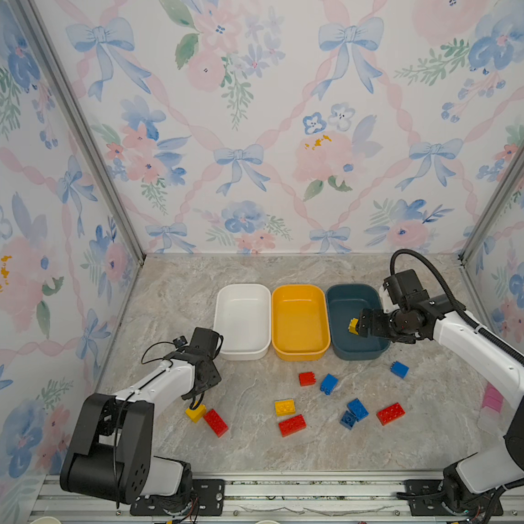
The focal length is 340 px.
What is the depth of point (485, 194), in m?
1.074
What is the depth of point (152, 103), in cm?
86.6
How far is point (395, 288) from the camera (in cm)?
70.4
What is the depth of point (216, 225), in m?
1.169
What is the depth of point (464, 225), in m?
1.172
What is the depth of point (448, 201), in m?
1.093
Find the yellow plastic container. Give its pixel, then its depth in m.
(301, 316), 1.064 m
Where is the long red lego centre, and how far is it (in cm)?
(288, 427), 83.9 cm
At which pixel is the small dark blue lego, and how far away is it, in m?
(348, 420), 0.851 m
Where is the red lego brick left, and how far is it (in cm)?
(214, 421), 84.5 cm
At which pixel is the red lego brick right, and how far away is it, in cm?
(395, 411), 86.2 cm
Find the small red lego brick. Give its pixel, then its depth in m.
(306, 379), 0.937 m
